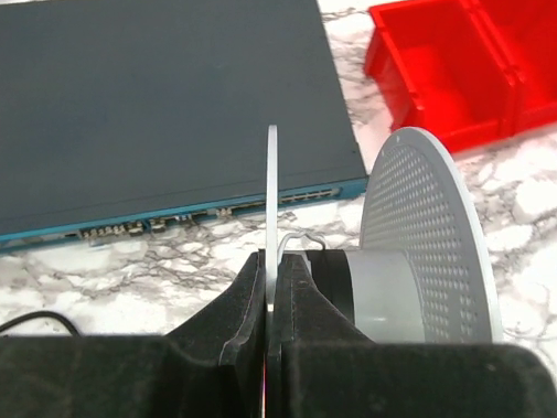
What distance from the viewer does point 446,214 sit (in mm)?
149

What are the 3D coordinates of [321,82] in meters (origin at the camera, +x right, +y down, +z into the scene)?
(0.049, -0.143, 0.486)

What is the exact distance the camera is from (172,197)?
433 millimetres

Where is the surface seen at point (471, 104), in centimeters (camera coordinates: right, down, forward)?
(23.6, -12.8, 51.7)

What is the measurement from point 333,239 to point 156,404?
17.19 inches

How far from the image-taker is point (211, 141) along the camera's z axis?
17.97 inches

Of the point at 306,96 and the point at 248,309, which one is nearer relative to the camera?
the point at 248,309

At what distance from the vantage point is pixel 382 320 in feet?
0.573

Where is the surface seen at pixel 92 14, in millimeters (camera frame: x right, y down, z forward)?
(-217, -226, 509)

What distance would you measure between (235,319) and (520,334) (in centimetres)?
44.6

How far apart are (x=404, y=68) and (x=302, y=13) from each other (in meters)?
0.152

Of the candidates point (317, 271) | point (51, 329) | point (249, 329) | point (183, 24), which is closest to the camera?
point (249, 329)

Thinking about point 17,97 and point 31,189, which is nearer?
point 31,189

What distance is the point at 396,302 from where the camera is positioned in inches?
6.86

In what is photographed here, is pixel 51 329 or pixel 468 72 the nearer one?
pixel 51 329

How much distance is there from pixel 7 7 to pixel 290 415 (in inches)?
24.55

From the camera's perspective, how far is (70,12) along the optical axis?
50.9 cm

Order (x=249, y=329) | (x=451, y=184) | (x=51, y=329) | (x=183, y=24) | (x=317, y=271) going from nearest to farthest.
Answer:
(x=249, y=329) → (x=451, y=184) → (x=317, y=271) → (x=51, y=329) → (x=183, y=24)

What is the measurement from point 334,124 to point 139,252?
0.248 meters

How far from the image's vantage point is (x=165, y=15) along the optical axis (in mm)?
512

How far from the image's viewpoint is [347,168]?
449 mm

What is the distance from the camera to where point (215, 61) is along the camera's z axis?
19.36 inches

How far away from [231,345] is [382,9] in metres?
0.492
